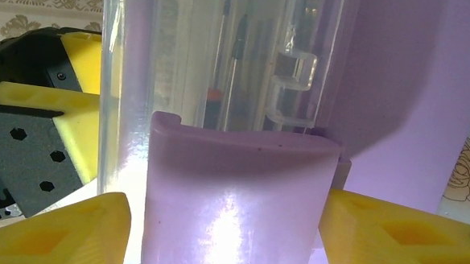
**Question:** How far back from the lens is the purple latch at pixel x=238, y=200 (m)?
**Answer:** 0.080

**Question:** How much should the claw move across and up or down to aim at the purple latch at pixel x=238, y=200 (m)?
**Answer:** right by 0.003 and up by 0.012

